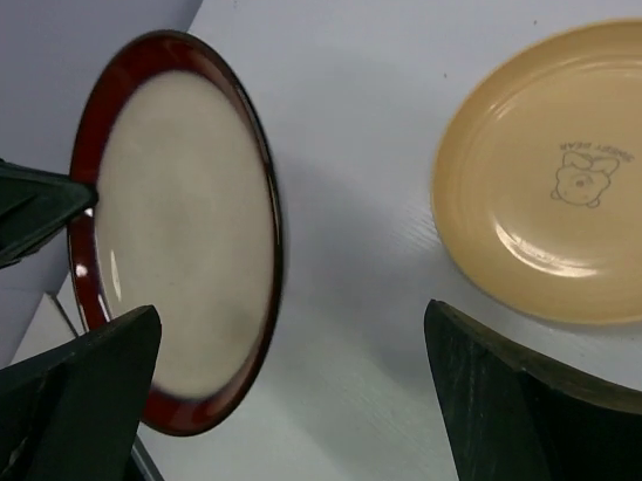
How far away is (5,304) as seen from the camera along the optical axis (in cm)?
67.5

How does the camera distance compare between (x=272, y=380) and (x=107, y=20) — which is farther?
(x=107, y=20)

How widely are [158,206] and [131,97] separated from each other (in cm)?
6.3

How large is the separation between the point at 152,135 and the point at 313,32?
309 mm

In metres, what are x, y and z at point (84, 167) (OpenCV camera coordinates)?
(-0.151, -0.047, 0.292)

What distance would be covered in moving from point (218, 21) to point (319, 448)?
0.529 metres

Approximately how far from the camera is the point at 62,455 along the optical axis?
0.288 ft

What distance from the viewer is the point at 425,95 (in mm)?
399

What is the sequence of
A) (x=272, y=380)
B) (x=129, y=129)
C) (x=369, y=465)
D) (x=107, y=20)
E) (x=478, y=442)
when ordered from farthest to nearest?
(x=107, y=20) > (x=272, y=380) > (x=369, y=465) > (x=129, y=129) > (x=478, y=442)

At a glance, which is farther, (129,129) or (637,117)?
(637,117)

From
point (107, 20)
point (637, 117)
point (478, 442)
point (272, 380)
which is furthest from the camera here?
point (107, 20)

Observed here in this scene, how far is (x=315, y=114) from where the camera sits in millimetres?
467

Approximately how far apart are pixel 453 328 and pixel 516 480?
4.2cm

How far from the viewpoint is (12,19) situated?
0.530 meters

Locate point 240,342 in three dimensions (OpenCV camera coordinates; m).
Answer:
(-0.036, 0.046, 0.205)

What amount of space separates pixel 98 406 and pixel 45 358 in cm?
1.7

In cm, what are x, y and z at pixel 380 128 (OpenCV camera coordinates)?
(5.2, -10.0, 41.7)

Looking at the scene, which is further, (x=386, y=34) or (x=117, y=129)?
(x=386, y=34)

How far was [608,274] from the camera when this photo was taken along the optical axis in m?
0.288

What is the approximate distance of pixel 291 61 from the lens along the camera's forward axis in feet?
1.659

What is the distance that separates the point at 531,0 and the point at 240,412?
43.0cm

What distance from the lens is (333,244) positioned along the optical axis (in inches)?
16.45

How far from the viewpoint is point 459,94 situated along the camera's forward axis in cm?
38.0
